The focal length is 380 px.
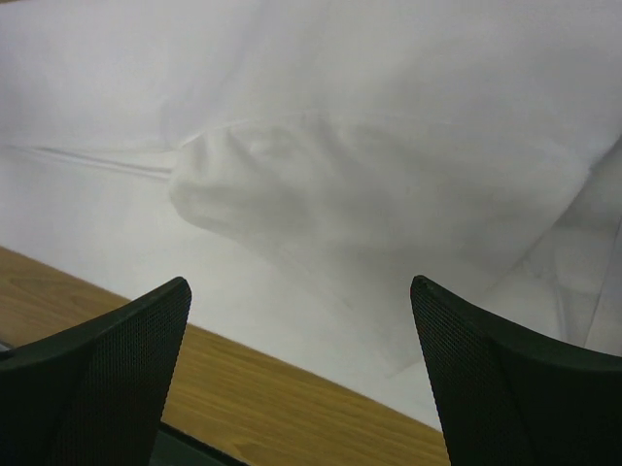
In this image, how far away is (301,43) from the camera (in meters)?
0.186

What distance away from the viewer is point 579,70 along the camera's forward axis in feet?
0.456

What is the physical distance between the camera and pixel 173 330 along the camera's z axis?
131 millimetres

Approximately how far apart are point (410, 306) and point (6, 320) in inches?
20.57

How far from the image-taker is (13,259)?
414 mm

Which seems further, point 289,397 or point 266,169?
point 289,397

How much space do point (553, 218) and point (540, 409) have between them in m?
0.117

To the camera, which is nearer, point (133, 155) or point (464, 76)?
point (464, 76)

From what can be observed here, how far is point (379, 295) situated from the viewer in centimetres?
20.8

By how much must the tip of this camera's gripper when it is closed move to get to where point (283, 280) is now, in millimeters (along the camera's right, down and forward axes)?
(-13, 8, 89)

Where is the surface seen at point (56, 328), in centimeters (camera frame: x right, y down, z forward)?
(-28.2, 10.3, 41.4)

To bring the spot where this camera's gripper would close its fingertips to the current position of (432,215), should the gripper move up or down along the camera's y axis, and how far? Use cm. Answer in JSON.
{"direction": "up", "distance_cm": 2.9}

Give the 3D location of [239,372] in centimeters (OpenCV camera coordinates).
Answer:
(-5.6, 10.3, 28.6)

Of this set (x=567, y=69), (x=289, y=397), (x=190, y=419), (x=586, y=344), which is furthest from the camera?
(x=190, y=419)

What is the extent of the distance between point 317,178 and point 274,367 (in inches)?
5.53

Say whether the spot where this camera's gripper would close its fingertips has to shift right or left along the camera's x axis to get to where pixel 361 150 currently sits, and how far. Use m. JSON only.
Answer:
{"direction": "right", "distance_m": 0.029}

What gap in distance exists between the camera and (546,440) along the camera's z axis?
0.211ft

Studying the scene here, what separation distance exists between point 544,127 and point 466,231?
5.3cm

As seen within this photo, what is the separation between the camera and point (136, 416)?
10.4 centimetres

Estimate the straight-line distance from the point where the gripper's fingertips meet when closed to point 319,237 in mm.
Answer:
70

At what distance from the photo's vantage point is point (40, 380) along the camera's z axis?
6.9 centimetres

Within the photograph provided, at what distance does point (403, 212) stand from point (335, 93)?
6.7 centimetres

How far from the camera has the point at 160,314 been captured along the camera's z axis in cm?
12.1

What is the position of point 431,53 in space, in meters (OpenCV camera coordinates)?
(0.050, -0.077, 0.161)

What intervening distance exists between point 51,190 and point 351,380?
0.996ft

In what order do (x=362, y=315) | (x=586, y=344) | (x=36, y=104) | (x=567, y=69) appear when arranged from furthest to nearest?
(x=36, y=104) → (x=362, y=315) → (x=586, y=344) → (x=567, y=69)

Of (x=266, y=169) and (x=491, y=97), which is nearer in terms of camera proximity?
(x=491, y=97)
